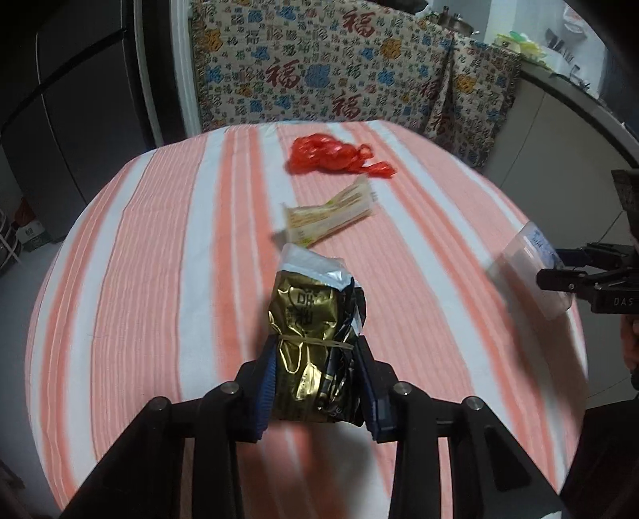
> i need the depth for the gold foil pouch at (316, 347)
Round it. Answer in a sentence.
Seen from the camera, the gold foil pouch at (316, 347) lies at a depth of 0.10 m.
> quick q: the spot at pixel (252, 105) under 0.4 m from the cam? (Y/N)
N
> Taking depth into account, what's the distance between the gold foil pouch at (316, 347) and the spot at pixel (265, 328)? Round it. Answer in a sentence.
The gold foil pouch at (316, 347) and the spot at pixel (265, 328) sit about 0.06 m from each other.
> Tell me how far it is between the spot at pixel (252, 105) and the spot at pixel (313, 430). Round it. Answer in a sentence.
Between the spot at pixel (252, 105) and the spot at pixel (313, 430), the distance is 0.95 m.
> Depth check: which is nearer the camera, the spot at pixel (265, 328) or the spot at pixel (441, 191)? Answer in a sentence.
For the spot at pixel (265, 328) versus the spot at pixel (441, 191), closer to the camera is the spot at pixel (265, 328).
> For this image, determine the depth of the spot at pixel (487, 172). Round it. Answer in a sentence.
The spot at pixel (487, 172) has a depth from the camera of 0.72 m.
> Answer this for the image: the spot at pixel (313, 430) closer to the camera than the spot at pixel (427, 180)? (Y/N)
Y
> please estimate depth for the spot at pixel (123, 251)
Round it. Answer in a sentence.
From where the picture was taken, the spot at pixel (123, 251) is about 0.18 m away.
